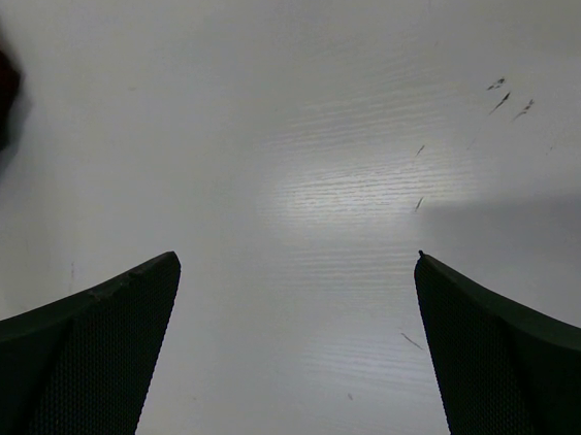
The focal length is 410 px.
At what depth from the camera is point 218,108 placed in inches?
13.96

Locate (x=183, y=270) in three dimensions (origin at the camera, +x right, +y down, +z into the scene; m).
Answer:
(-0.104, 0.051, 0.399)

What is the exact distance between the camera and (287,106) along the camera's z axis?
1.038 ft

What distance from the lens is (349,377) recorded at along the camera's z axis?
1.022ft

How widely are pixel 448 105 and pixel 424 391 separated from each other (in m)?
0.196

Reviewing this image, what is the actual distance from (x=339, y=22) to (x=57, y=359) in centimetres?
27.7

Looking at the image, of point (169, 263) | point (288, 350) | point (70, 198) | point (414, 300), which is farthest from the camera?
point (70, 198)

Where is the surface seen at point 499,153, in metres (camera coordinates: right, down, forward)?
(0.128, -0.039, 0.239)

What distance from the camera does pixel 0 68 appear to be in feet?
1.686

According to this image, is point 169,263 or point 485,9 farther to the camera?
point 485,9

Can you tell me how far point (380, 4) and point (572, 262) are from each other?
204 millimetres

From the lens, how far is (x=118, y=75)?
1.390 ft

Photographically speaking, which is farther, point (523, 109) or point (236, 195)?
point (236, 195)

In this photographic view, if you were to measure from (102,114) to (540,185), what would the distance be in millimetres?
420

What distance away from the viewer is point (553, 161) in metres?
0.224

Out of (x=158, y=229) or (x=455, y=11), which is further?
(x=158, y=229)

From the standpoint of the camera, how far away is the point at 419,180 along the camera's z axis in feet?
0.877

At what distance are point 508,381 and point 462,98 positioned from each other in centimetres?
21.2

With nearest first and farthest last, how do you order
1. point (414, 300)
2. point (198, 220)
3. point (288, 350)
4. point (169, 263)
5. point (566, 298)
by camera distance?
1. point (169, 263)
2. point (566, 298)
3. point (414, 300)
4. point (288, 350)
5. point (198, 220)

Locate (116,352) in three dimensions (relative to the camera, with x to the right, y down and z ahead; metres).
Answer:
(-0.044, 0.034, 0.105)

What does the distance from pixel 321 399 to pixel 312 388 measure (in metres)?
0.011

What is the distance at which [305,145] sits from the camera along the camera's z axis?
0.311 meters

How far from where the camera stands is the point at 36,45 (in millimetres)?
500
